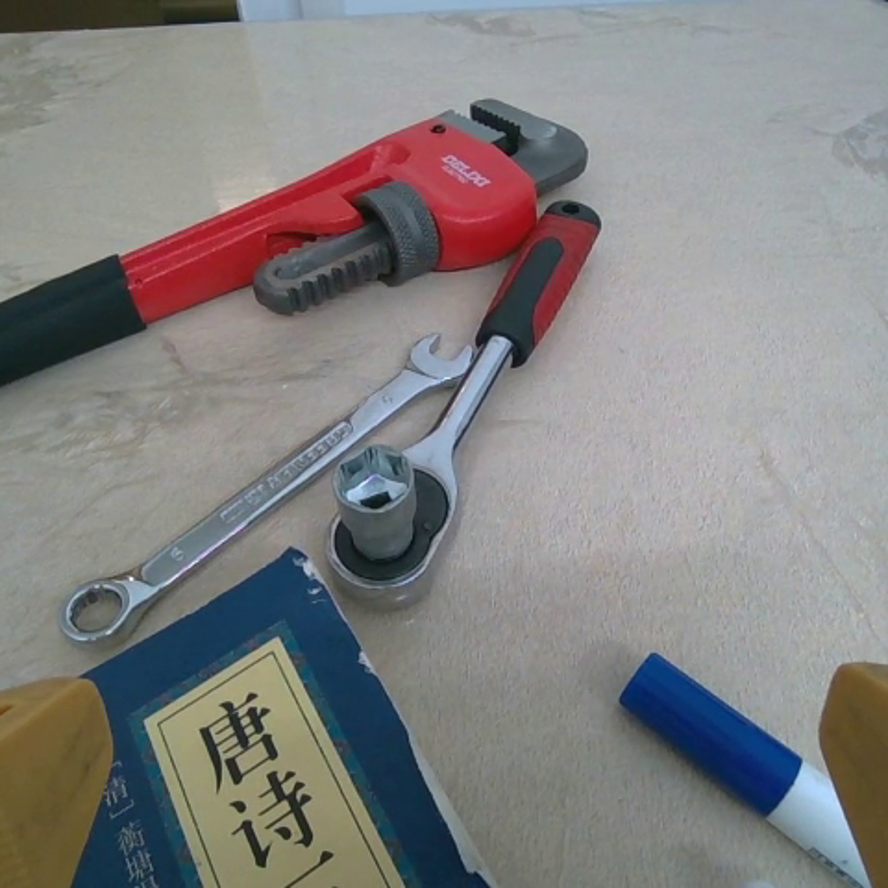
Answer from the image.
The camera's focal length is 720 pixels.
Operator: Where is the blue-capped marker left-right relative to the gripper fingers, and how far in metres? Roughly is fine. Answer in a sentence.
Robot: That's 0.05 m to the right.
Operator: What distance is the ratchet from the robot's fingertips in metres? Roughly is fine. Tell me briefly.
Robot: 0.10 m away.
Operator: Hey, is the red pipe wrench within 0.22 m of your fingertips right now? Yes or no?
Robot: yes
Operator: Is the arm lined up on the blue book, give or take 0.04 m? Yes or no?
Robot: no
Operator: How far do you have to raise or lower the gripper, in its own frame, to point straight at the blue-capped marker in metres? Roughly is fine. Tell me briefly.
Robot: Should be 0.04 m down.
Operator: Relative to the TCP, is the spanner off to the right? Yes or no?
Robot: no
